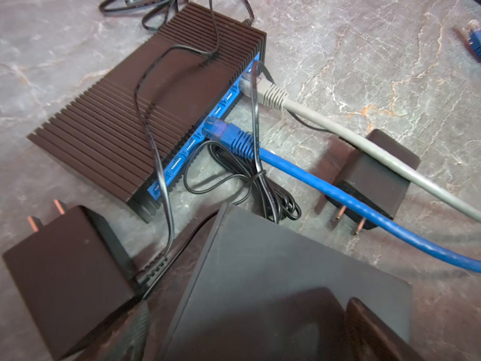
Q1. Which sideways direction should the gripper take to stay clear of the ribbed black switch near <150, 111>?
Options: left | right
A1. right

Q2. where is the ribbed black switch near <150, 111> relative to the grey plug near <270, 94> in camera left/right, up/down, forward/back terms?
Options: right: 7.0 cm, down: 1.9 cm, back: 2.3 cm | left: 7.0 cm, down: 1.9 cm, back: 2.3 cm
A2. left: 7.0 cm, down: 1.9 cm, back: 2.3 cm

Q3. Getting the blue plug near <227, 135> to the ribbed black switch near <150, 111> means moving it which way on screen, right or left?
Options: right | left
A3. left

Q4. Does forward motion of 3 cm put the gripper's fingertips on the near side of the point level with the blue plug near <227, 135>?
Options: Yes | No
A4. Yes

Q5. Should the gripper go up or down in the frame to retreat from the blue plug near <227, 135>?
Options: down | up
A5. down

